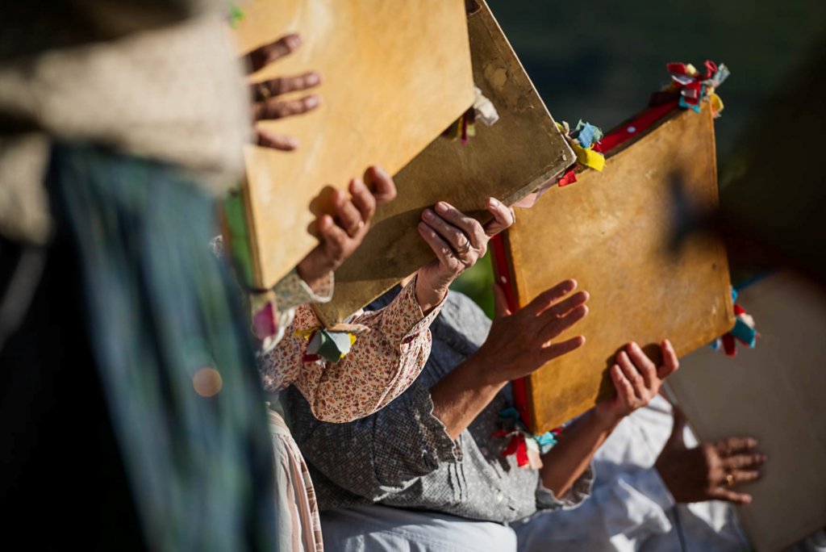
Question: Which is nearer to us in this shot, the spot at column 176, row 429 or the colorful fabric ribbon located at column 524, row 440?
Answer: The spot at column 176, row 429

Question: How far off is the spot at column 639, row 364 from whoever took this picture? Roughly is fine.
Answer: Around 2.1 m

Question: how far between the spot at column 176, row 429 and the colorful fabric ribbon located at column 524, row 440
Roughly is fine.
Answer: Around 0.9 m

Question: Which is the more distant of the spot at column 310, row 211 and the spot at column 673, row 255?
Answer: The spot at column 673, row 255

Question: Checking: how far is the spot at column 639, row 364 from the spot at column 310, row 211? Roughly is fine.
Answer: Around 0.8 m

